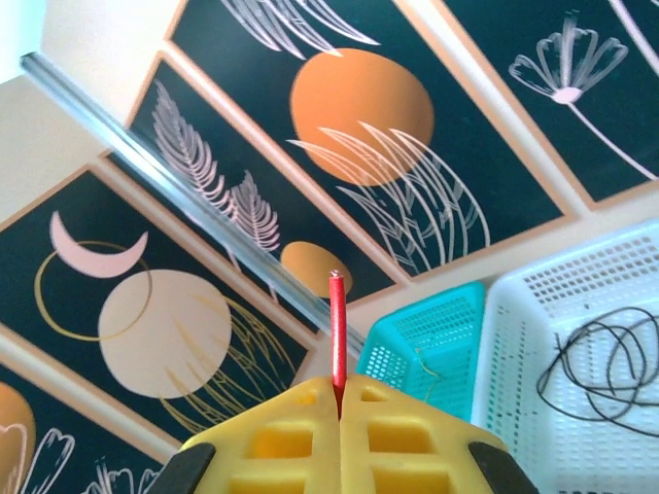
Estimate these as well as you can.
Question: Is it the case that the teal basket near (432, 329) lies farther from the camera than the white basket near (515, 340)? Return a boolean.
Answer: True

